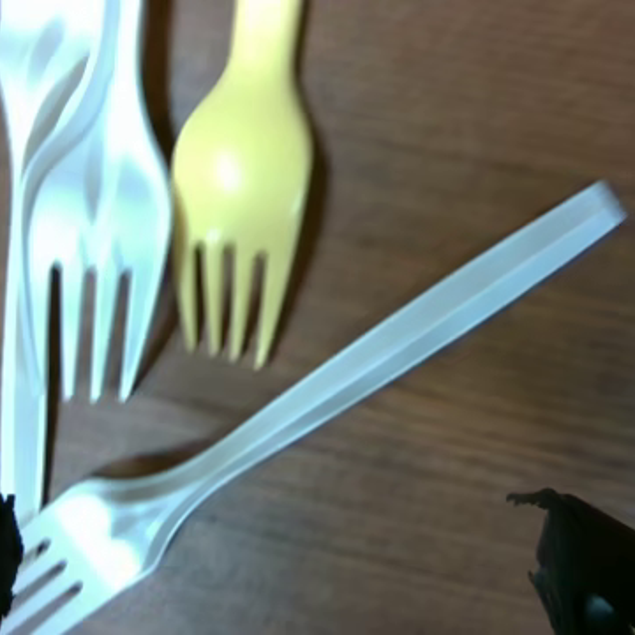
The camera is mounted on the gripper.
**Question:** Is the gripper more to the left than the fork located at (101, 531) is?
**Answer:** no

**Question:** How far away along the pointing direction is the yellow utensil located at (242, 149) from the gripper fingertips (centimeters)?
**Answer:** 3.8 centimeters

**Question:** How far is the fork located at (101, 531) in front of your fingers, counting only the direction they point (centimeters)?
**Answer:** 2.6 centimeters

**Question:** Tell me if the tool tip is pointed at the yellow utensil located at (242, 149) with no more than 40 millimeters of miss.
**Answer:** no

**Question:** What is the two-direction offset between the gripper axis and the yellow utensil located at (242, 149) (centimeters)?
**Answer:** left 0.6 centimeters, up 5.4 centimeters

